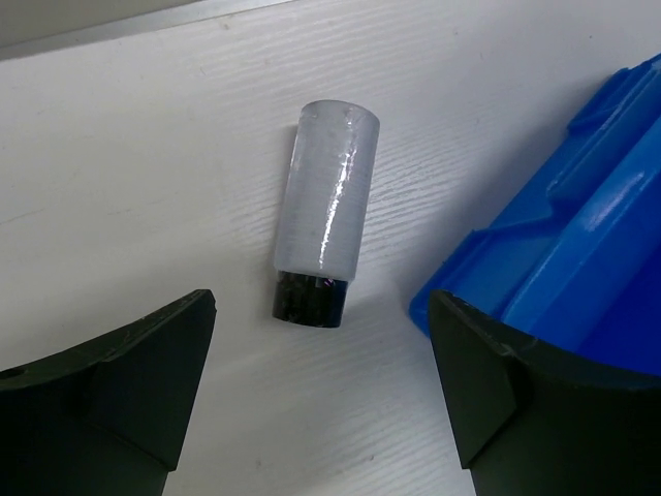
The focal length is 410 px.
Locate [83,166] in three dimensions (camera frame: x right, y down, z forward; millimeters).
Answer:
(-104, -36, 166)

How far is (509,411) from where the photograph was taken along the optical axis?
0.267ft

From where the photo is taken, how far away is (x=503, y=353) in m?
0.09

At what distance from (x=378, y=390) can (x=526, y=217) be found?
10.2 centimetres

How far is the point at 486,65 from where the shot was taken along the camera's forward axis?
0.21m

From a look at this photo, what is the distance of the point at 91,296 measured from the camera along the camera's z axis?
0.542 feet

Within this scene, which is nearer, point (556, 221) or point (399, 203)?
point (556, 221)

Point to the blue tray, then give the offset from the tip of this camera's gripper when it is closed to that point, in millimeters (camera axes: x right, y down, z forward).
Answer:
(578, 227), offset (79, -24, -30)

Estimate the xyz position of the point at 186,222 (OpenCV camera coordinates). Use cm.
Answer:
(-6.3, -1.3, 17.4)

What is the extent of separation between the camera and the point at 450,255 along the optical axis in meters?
0.20

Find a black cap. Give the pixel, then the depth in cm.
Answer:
(310, 301), 15.7 cm

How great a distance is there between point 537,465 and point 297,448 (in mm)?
131

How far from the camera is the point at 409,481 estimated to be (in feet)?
0.63

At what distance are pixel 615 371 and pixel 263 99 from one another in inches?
6.48

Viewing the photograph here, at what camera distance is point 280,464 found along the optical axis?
0.587 feet

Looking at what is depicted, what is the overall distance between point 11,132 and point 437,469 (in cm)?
23.8

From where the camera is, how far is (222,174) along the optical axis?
0.18 m

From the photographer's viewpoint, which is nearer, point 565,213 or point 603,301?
point 565,213

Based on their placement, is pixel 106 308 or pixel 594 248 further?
pixel 106 308
